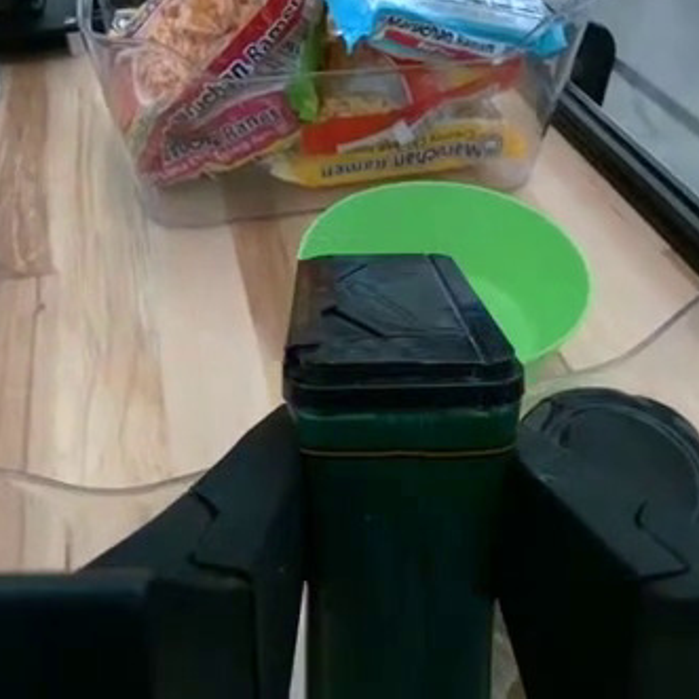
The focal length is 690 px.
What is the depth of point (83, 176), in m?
0.410
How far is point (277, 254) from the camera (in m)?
0.358
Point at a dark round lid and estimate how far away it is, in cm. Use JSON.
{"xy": [609, 425], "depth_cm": 14.6}
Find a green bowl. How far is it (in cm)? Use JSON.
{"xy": [452, 220], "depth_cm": 32.7}
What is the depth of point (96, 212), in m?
0.383
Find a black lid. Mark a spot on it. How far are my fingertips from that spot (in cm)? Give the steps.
Where the fingertips would meet: at (400, 441), depth ≈ 10.9 cm
Black lid: at (398, 343), depth ≈ 8.9 cm
Ahead = object depth − fingertip depth = 8.9 − 10.9 = -2.0 cm
Right of the fingertips ≈ -0.2 cm
Down from the fingertips ≈ -1.6 cm
Distance = √(ahead² + right² + down²) = √((-2.0)² + (-0.2)² + (-1.6)²) = 2.6 cm
